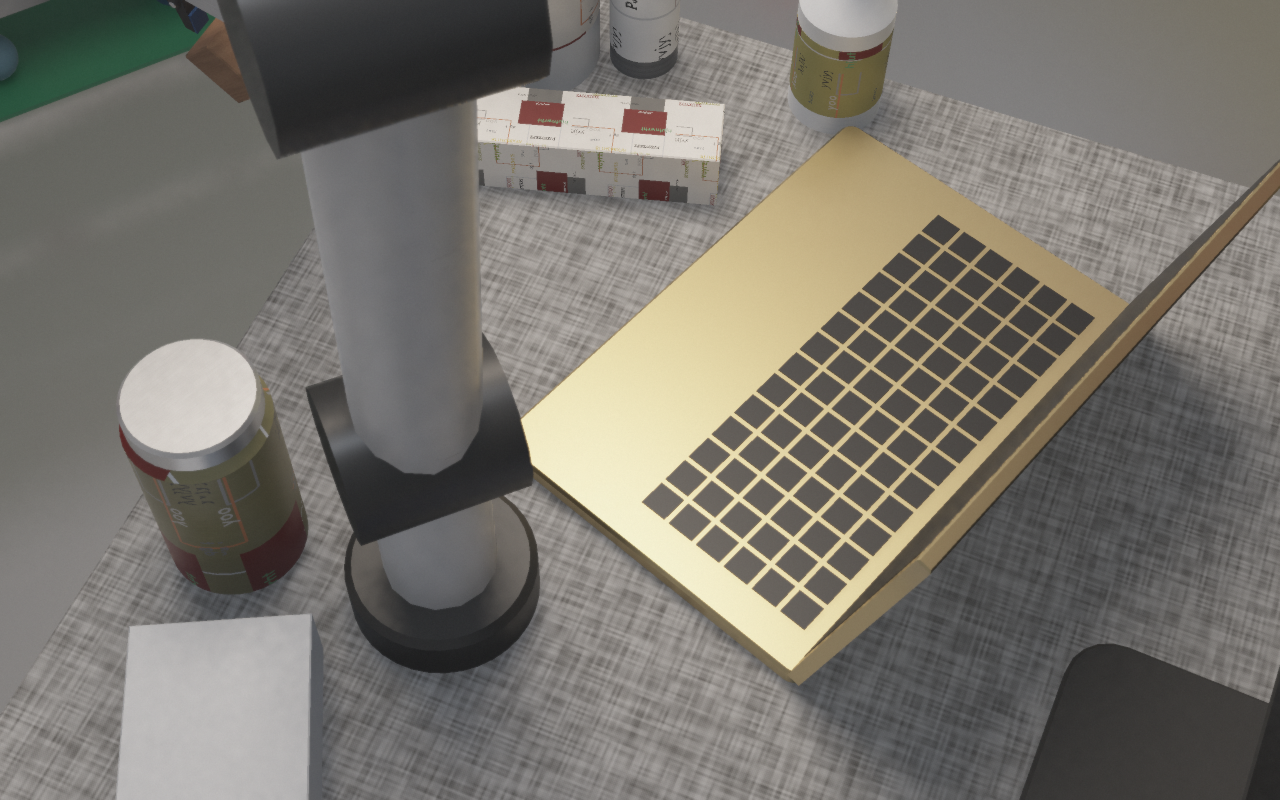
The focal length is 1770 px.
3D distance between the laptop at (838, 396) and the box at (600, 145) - 20.6 cm
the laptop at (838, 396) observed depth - 97.8 cm
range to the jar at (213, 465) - 81.5 cm
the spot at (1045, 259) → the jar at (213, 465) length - 49.6 cm
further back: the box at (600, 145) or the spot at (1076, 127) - the spot at (1076, 127)
